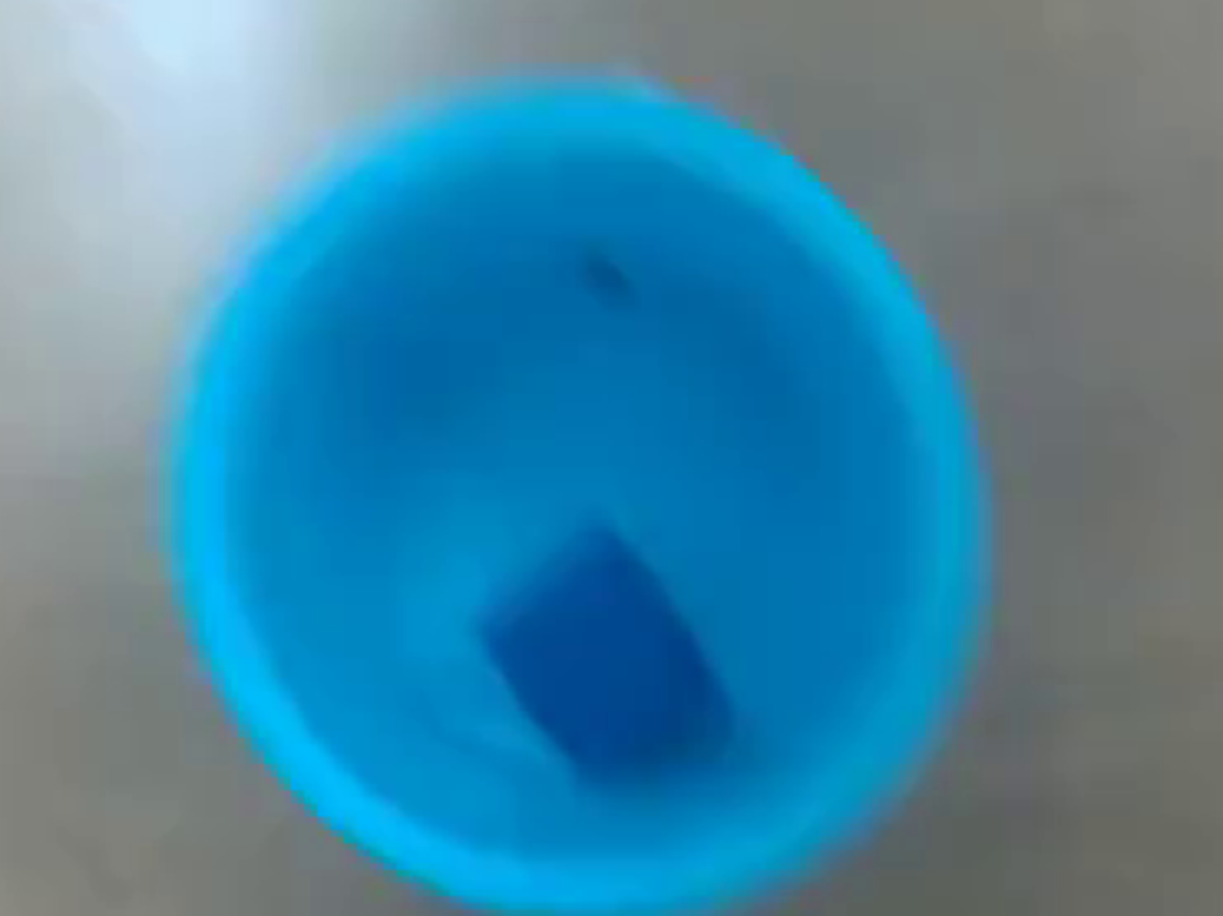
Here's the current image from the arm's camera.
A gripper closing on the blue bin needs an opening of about 0.098 metres.
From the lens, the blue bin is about 0.317 metres away.
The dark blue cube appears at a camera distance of 0.292 metres.
